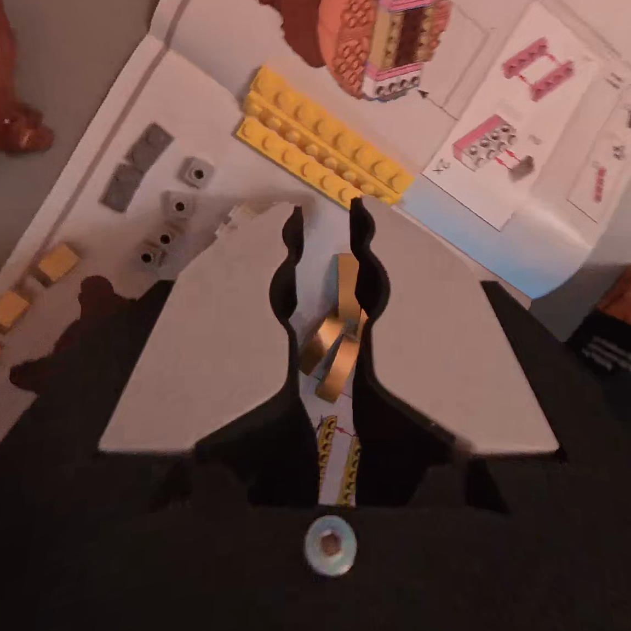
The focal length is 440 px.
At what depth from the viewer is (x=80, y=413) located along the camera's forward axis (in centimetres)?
7.2

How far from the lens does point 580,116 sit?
0.503ft

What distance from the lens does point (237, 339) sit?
0.083m

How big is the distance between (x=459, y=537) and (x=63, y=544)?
0.047 m

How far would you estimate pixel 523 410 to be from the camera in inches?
2.77

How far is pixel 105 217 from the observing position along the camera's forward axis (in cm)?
15.5

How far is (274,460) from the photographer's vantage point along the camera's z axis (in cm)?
19.0

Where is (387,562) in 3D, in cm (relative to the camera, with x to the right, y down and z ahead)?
(0.8, 2.6, 5.3)

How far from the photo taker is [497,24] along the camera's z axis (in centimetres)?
14.1

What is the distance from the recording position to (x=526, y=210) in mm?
157

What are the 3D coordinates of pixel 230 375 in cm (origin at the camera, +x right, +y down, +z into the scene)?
(-1.4, 0.9, 7.7)

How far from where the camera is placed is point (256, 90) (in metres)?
0.138

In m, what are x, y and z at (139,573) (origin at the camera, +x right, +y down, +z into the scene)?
(-0.018, 0.026, 0.054)
